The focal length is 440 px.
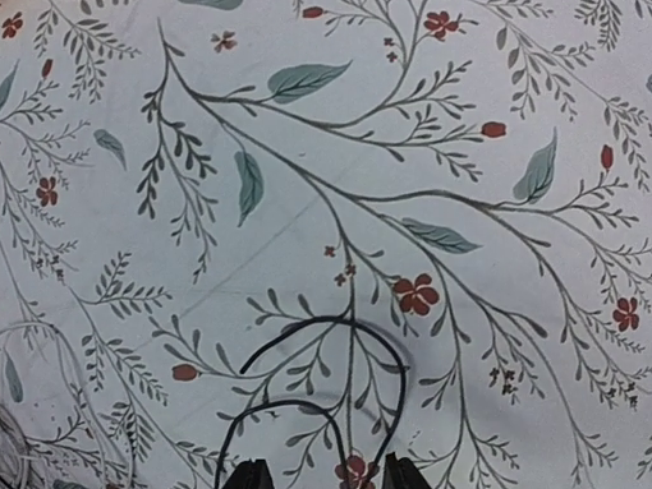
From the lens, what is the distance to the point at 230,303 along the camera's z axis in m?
0.159

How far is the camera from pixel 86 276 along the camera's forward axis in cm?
16.5

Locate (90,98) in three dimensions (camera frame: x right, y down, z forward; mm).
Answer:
(-104, -65, 166)

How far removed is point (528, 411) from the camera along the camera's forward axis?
149mm

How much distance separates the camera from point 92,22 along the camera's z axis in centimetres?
16.7

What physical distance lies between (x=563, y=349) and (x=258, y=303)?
4.67 inches

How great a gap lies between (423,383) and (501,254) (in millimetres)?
56

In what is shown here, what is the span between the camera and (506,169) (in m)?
0.152

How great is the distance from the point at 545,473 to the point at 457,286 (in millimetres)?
91

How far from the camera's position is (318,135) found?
0.158 metres

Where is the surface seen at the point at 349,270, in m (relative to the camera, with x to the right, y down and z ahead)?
(0.008, 0.009, 0.156)

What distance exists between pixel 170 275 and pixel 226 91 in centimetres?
7.5

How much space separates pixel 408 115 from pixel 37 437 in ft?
0.733

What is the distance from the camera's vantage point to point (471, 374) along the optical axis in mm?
152

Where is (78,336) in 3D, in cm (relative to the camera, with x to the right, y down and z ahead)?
(-10.7, 3.9, 16.5)

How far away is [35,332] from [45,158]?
0.080 meters

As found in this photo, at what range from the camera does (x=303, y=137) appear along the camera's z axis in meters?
0.158

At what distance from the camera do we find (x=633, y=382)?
0.477 ft
